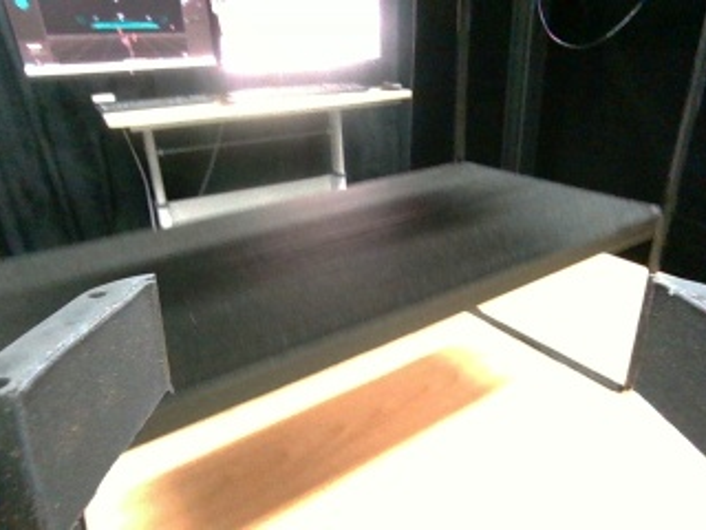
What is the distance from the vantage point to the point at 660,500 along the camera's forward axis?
0.297m

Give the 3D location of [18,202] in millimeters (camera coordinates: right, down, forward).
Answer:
(-1197, -225, 1695)

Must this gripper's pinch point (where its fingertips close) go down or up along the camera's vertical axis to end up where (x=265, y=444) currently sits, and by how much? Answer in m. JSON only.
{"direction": "down", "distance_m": 0.119}

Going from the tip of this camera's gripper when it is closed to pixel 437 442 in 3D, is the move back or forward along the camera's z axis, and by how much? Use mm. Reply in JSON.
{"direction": "forward", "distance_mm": 225}

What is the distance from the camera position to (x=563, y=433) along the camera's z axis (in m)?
0.345

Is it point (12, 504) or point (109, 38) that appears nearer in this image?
point (12, 504)

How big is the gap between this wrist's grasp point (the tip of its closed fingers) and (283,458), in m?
0.253

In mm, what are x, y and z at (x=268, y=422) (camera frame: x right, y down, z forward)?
(-63, 117, 355)

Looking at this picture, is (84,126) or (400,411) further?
(84,126)

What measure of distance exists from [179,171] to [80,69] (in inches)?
16.49

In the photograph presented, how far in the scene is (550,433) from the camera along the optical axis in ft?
1.132

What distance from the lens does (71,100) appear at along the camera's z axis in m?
1.667

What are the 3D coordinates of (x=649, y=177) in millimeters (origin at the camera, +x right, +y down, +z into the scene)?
(728, -214, 1175)

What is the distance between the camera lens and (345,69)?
6.487 feet

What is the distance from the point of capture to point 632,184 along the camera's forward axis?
3.991ft

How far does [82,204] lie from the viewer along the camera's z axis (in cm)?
179.9

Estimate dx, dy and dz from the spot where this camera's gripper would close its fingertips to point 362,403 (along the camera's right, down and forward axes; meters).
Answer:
(-0.001, 0.100, 0.261)

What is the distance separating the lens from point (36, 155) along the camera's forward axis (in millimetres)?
1677

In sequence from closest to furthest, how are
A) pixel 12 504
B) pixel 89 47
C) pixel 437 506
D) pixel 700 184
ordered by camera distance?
pixel 12 504 < pixel 437 506 < pixel 700 184 < pixel 89 47

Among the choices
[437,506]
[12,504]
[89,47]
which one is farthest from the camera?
[89,47]

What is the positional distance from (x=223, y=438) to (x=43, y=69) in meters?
1.489

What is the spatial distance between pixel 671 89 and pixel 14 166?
6.565 feet

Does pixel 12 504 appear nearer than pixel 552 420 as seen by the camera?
Yes

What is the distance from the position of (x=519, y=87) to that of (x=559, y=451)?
1.326m

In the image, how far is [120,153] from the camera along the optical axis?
176.4cm

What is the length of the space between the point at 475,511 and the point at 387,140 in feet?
6.311

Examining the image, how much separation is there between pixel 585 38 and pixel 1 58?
1790mm
